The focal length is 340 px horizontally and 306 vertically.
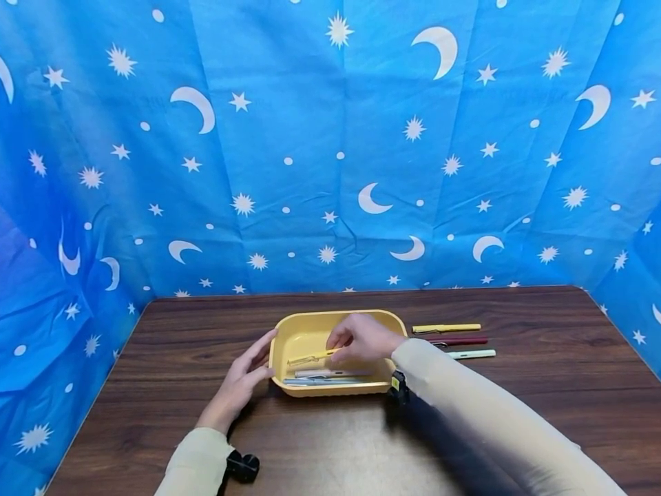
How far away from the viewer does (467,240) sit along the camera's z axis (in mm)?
692

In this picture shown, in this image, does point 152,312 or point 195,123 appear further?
point 152,312

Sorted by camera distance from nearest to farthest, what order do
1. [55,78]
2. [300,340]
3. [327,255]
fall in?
[55,78], [300,340], [327,255]

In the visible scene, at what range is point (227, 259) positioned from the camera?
0.717 metres

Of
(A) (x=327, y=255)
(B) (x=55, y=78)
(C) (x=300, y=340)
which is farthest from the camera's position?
(A) (x=327, y=255)

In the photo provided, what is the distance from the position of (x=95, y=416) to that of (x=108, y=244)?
0.330m

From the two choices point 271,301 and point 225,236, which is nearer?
point 225,236

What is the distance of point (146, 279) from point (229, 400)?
1.273 ft

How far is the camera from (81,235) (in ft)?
1.898

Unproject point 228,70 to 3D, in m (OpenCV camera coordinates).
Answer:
(-0.144, -0.277, 0.480)

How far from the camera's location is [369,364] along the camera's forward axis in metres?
0.625

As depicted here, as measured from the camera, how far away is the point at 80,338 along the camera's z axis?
530 mm

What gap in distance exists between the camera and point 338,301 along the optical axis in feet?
2.531

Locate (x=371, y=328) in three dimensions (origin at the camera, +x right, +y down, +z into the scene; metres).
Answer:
(0.064, 0.139, 0.523)

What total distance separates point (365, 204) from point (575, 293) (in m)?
0.535

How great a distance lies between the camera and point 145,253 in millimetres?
706

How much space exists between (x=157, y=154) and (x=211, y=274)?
29.5cm

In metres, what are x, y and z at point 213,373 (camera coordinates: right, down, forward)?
(-0.217, 0.259, 0.635)

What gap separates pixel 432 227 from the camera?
0.667 meters

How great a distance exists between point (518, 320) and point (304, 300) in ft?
1.498

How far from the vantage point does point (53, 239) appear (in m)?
0.495

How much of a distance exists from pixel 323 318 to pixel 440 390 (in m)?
0.283

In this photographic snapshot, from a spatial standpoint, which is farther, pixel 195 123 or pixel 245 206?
pixel 245 206
